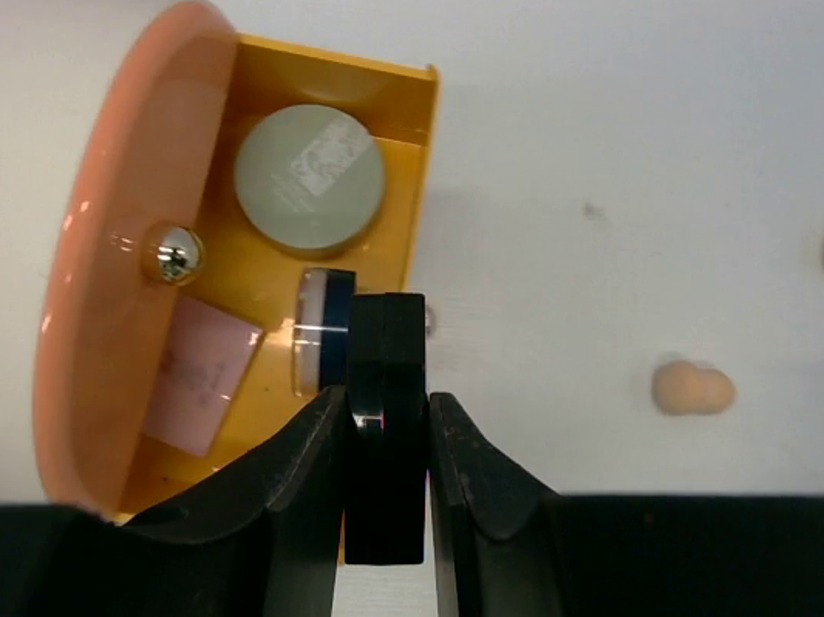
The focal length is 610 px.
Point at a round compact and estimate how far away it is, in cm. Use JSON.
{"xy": [311, 167], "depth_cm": 30.6}
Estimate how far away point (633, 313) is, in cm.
44.6
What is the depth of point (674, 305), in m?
0.449
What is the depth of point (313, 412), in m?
0.124
